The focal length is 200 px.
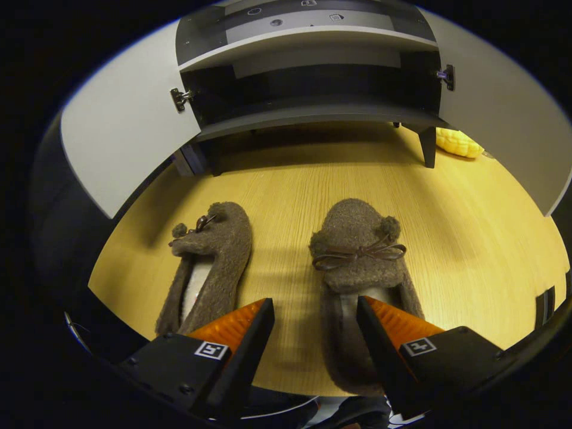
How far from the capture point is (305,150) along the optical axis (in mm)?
438

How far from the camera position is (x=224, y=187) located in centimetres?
38.8

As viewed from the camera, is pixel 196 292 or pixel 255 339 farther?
pixel 196 292

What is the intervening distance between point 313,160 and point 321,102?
154 mm

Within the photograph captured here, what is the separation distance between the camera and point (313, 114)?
270 millimetres

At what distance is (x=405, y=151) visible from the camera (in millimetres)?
374

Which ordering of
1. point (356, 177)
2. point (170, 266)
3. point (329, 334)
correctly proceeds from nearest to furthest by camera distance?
point (329, 334)
point (170, 266)
point (356, 177)

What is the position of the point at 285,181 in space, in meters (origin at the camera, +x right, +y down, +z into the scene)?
(-0.003, -0.072, 0.361)

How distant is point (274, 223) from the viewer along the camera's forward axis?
11.35 inches

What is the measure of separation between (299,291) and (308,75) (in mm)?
598

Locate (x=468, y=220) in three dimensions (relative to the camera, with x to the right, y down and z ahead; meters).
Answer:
(0.297, 0.009, 0.208)

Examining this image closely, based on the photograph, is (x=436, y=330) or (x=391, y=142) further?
(x=391, y=142)

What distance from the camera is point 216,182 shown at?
41.1 centimetres

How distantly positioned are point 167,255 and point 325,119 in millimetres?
370

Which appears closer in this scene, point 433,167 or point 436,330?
point 436,330

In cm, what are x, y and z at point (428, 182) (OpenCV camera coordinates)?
(26.8, -7.3, 28.7)

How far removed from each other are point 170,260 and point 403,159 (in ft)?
1.678

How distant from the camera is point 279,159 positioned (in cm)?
42.8

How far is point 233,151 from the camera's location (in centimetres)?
52.2

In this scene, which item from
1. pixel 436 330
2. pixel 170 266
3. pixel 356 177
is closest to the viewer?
pixel 436 330

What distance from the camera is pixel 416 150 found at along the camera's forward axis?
0.372 meters

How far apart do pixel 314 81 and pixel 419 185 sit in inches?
17.37

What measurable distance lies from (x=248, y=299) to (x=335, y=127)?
22.16 inches
